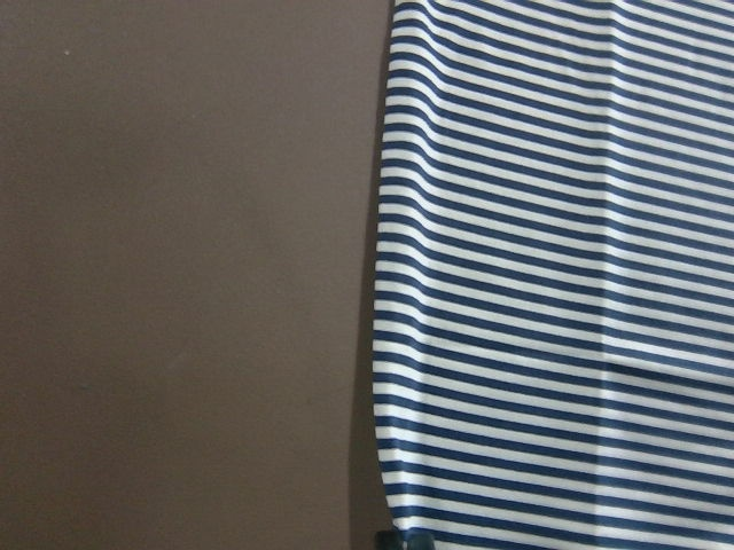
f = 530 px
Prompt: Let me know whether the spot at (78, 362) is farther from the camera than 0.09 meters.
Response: Yes

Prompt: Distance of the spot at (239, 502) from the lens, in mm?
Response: 167 millimeters

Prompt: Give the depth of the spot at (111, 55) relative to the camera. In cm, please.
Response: 17.9 centimeters

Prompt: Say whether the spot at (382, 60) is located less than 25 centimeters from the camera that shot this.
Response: Yes

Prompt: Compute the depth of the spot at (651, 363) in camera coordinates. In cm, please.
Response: 19.4 centimeters

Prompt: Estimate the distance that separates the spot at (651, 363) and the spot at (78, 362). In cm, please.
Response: 19.6 centimeters

